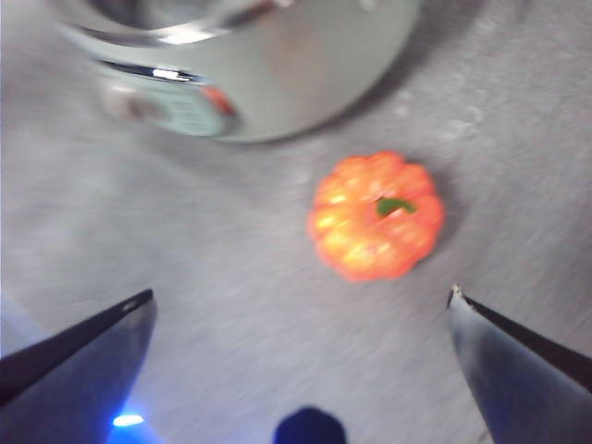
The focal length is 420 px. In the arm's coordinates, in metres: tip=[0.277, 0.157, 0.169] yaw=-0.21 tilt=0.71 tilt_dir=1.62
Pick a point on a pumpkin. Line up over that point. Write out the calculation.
Pumpkin: pixel (377, 215)
Spot straight below the gripper: (349, 329)
Offset right in the image ≈ 0.024 m
Offset up in the image ≈ 0.062 m
Image right, in the arm's axes = (cos(yaw), sin(yaw)) = (cos(-0.21), sin(-0.21)) = (0.978, -0.208)
Image up, in the arm's axes = (-sin(yaw), cos(yaw)) = (0.208, 0.978)
Move = offset right × image right + offset up × image up = 0.024 × (0.978, -0.208) + 0.062 × (0.208, 0.978) = (0.036, 0.056) m
Target = tip + move = (0.277, 0.157) + (0.036, 0.056) = (0.313, 0.213) m
Length of the move = √(0.036² + 0.056²) = 0.067 m
Lined up already (within 0.02 m)? 0.067 ≥ 0.02, so no
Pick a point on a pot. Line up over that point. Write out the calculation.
Pot: pixel (250, 66)
Spot straight below the gripper: (349, 329)
Offset right in the image ≈ -0.040 m
Offset up in the image ≈ 0.131 m
Image right, in the arm's axes = (cos(yaw), sin(yaw)) = (cos(-0.21), sin(-0.21)) = (0.978, -0.208)
Image up, in the arm's axes = (-sin(yaw), cos(yaw)) = (0.208, 0.978)
Move = offset right × image right + offset up × image up = -0.040 × (0.978, -0.208) + 0.131 × (0.208, 0.978) = (-0.012, 0.136) m
Target = tip + move = (0.277, 0.157) + (-0.012, 0.136) = (0.265, 0.293) m
Length of the move = √((-0.012)² + 0.136²) = 0.137 m
Lined up already (within 0.02 m)? 0.137 ≥ 0.02, so no
